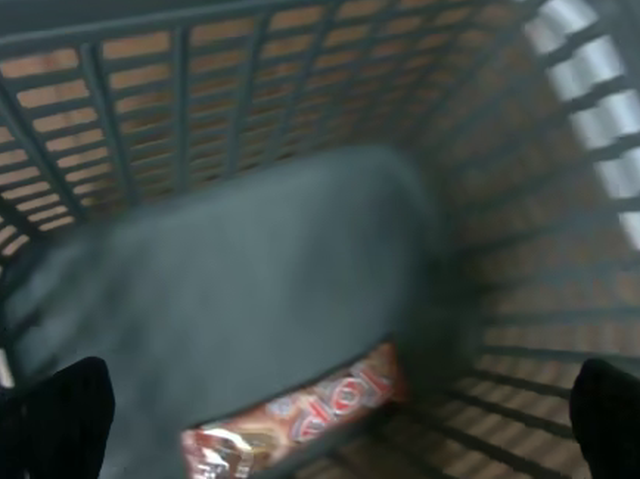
**Question:** Does the left side of the frame lie nearer to the basket @ column 81, row 93 than the right side does?
**Answer:** yes

**Question:** Going by the picture, should the basket @ column 81, row 93 be shifted right or left to make it more off-centre?
**Answer:** left

**Question:** Which direction in the camera image, right or left, would you advise sending the gripper so it ends up nearer the glossy red snack pack @ column 236, row 447?
**Answer:** left

